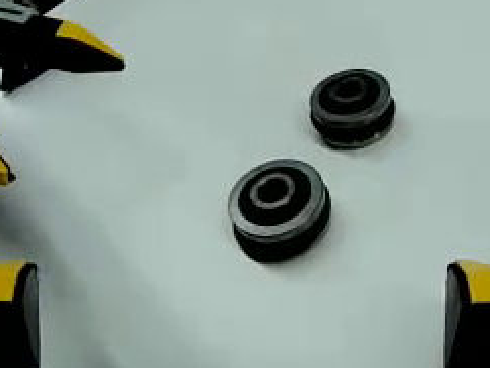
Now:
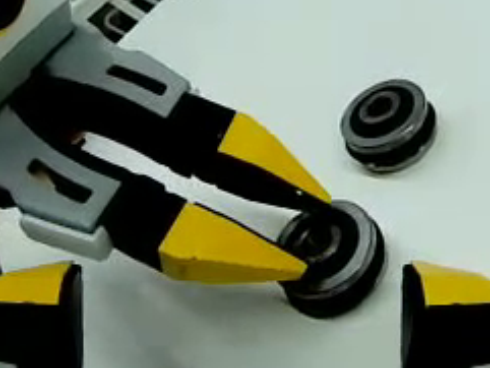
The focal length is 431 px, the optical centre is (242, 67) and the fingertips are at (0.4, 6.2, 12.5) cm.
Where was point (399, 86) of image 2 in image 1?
[369, 76]
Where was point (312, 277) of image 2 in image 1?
[259, 221]
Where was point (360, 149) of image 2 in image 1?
[324, 121]
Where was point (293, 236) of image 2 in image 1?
[251, 183]
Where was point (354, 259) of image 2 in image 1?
[301, 214]
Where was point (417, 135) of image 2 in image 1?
[377, 121]
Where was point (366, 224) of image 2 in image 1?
[318, 187]
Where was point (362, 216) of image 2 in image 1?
[316, 179]
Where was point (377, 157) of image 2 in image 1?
[336, 132]
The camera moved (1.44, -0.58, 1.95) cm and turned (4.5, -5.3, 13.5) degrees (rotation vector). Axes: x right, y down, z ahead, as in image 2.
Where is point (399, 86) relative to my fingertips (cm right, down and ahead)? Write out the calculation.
Same point in image 1: (369, 76)
Lens distortion: too large to triangulate
Depth by eye ≈ 18.7 cm
Right of the camera ≈ 7.2 cm
Down from the camera ≈ 0.9 cm
From the fingertips = (right, down, depth) - fingertips = (7.2, 0.9, 18.7) - (0.4, 6.2, 12.5) = (6.8, -5.3, 6.2) cm
Between the fingers? no
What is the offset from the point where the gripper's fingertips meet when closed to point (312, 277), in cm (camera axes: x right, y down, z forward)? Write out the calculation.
Same point in image 1: (259, 221)
Lens distortion: too large to triangulate
Depth by eye ≈ 13.5 cm
Right of the camera ≈ 2.4 cm
Down from the camera ≈ 7.3 cm
From the fingertips = (right, down, depth) - fingertips = (2.4, 7.3, 13.5) - (0.4, 6.2, 12.5) = (2.0, 1.1, 1.0) cm
Between the fingers? maybe
